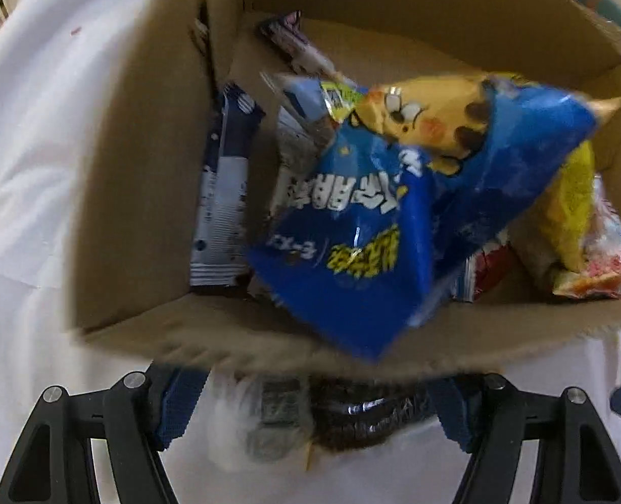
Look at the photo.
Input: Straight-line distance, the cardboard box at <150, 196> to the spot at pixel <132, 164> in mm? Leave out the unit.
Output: 15
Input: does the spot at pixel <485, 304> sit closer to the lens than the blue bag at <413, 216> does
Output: no
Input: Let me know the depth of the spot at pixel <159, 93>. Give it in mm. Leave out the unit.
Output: 60
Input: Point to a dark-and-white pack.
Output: <226, 186>
